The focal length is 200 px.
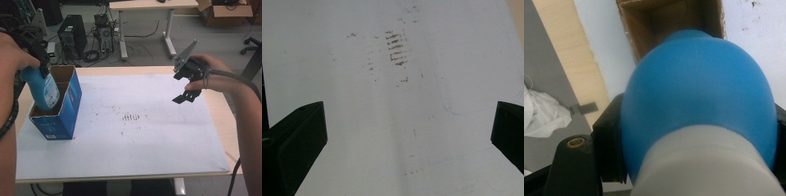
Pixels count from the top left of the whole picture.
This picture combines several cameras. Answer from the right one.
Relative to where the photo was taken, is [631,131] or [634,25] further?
[634,25]

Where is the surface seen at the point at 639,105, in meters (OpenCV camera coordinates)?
(-0.006, 0.003, 0.074)

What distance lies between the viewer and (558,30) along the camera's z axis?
0.398 meters

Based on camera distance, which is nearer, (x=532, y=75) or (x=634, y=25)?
(x=634, y=25)

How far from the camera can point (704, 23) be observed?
0.323m

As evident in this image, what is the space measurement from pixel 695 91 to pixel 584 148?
0.144 feet

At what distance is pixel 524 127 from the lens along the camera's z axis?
1275 mm

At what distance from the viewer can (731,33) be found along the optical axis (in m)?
0.332

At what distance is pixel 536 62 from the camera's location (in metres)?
1.191

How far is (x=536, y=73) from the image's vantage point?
1213mm

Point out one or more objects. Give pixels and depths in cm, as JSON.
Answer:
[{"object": "bottle", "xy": [698, 102], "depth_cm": 6.6}]

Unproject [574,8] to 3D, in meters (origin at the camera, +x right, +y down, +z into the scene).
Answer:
(-0.149, -0.167, 0.374)

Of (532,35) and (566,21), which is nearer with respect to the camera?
(566,21)

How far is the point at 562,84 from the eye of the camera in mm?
1222

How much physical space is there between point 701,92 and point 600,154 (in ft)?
0.156

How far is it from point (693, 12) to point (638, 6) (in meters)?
0.141

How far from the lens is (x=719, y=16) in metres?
0.186

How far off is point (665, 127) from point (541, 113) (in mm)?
1361
